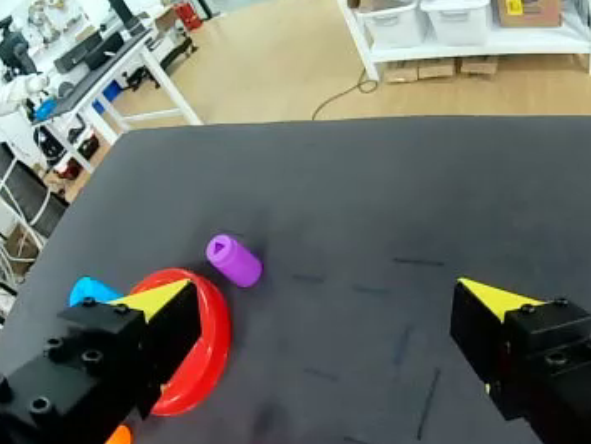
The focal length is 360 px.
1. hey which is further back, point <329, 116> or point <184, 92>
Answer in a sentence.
Point <184, 92>, it's more distant.
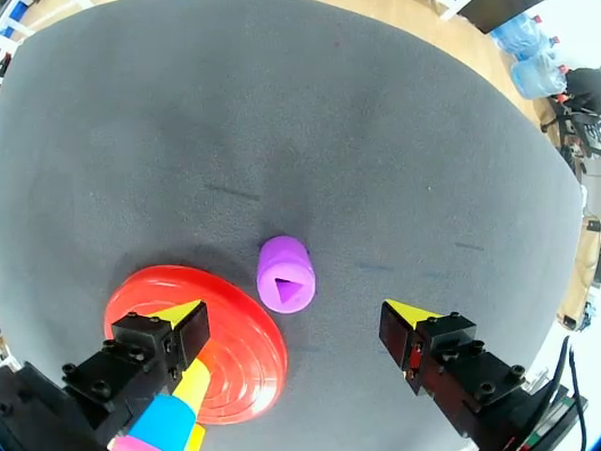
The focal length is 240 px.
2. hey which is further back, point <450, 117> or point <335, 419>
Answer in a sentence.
Point <335, 419>, it's more distant.
